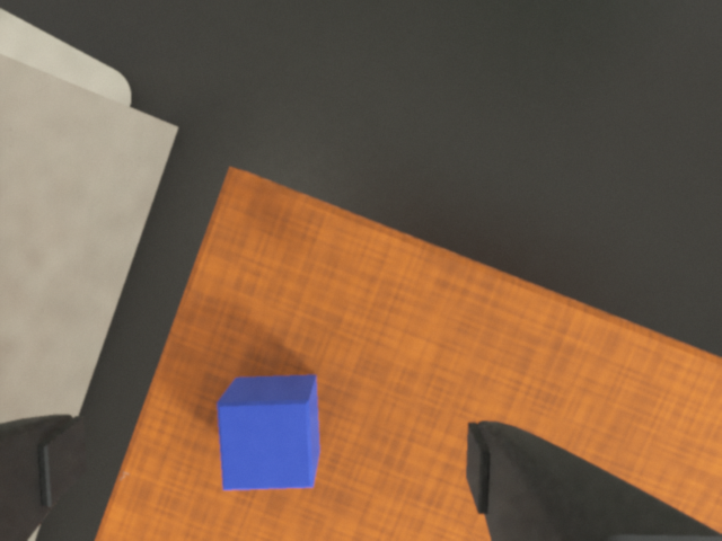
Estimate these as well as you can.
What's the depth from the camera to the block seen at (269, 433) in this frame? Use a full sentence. Measured from the camera, the block seen at (269, 433) is 16.3cm away.
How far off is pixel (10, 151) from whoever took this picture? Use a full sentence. From where the picture was taken, pixel (10, 151) is about 53.2cm away.
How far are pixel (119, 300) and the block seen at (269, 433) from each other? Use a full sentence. The real-world distance between pixel (119, 300) and the block seen at (269, 433) is approximately 86.9cm.
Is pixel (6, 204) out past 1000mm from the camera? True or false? false
